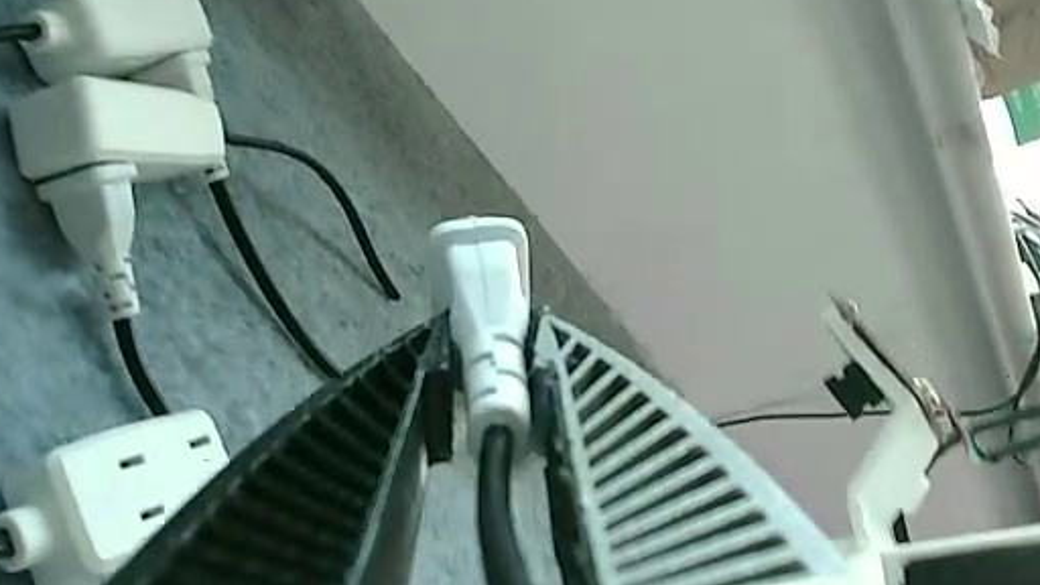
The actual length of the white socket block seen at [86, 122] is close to fifty-four millimetres.
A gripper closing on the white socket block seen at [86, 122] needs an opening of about twenty-two millimetres.
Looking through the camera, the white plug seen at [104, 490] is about one hundred ninety-five millimetres away.
